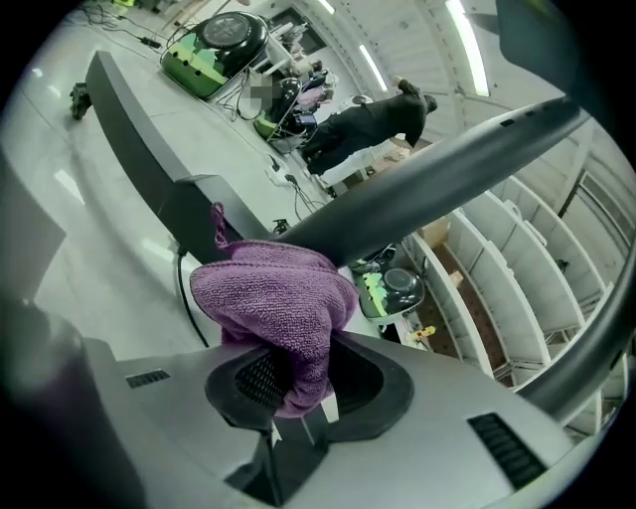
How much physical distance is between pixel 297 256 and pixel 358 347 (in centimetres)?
6.7

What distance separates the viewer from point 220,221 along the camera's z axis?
0.318 ft

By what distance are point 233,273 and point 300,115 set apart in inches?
44.90

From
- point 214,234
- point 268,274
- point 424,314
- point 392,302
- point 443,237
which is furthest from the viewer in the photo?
point 424,314

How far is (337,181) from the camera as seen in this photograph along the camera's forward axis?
208.6 centimetres

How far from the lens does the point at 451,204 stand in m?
0.074

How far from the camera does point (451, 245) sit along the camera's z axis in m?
1.283

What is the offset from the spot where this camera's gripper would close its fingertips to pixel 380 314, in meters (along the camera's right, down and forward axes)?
(0.369, 0.273, 0.664)

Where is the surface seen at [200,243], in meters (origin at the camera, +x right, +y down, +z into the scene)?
(-0.098, -0.011, 0.111)

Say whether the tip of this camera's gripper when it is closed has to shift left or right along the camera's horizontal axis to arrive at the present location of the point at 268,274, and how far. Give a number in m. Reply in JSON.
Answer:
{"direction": "left", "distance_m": 0.020}

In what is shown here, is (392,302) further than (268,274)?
Yes

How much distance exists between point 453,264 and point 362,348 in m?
1.949

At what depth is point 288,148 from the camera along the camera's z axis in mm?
889

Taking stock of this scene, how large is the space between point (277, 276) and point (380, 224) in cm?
7.0

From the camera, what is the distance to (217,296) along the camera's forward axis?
0.075 metres

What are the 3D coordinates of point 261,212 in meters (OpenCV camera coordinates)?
(-0.156, -0.129, 0.419)

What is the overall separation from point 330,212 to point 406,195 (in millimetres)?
50

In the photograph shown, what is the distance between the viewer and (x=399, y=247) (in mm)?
1090

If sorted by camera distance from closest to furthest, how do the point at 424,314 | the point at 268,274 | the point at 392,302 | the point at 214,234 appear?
the point at 268,274 < the point at 214,234 < the point at 392,302 < the point at 424,314

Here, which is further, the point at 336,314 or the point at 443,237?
the point at 443,237

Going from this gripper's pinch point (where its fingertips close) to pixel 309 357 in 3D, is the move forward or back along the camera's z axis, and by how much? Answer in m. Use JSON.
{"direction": "back", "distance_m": 0.030}

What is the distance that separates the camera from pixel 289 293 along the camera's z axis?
83mm

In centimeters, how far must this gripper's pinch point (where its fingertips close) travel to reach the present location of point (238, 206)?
11.3

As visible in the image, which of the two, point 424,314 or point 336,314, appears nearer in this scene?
point 336,314

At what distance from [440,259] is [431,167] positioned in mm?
1934

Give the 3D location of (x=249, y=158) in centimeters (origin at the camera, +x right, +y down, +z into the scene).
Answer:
(-25.7, -38.6, 50.7)

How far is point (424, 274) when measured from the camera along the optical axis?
0.863 meters
